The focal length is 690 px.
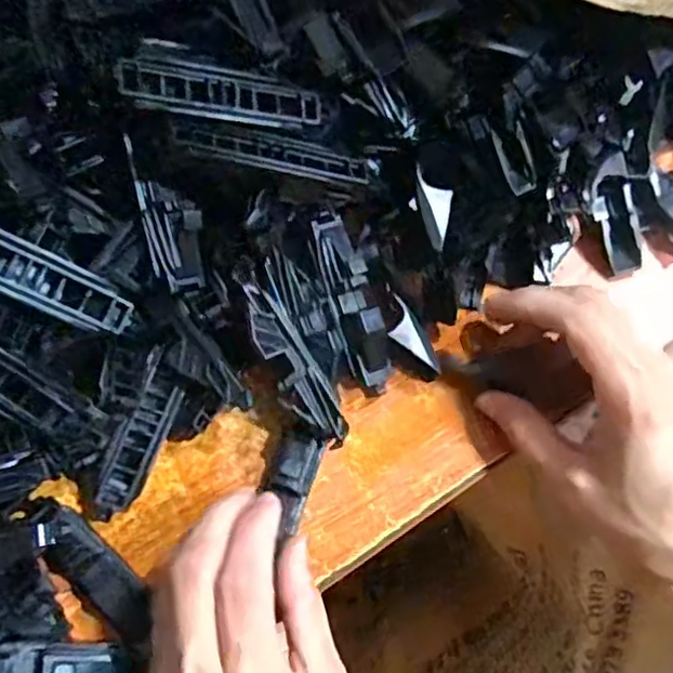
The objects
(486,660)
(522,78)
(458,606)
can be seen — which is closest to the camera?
(522,78)

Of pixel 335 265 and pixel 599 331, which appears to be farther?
pixel 335 265

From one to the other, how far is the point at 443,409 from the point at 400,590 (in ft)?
1.38

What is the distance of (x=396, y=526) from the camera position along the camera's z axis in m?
0.29

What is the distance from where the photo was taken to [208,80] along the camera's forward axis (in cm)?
25.2

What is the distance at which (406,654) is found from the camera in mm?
612

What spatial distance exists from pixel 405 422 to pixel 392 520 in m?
0.04

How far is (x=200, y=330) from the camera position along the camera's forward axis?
0.28m

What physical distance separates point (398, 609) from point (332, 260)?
18.36 inches

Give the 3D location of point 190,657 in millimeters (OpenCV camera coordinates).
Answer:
(-47, 104, 220)

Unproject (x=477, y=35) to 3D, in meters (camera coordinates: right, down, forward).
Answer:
(0.059, -0.125, 0.289)

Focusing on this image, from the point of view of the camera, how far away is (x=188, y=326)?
0.922 feet

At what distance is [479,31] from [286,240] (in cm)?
11.8

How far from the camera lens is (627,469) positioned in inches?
9.90

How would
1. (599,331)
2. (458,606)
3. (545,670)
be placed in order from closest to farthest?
(599,331) → (545,670) → (458,606)

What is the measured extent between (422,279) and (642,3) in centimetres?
13.7

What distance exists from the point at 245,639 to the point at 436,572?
1.577 ft

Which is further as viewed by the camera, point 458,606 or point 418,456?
point 458,606

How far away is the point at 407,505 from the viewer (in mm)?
296

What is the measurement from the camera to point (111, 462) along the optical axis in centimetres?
28.6

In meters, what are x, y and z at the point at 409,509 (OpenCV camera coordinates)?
(0.032, 0.075, 0.295)

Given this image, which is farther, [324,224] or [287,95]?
[324,224]

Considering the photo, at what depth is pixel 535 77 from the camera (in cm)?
29.8
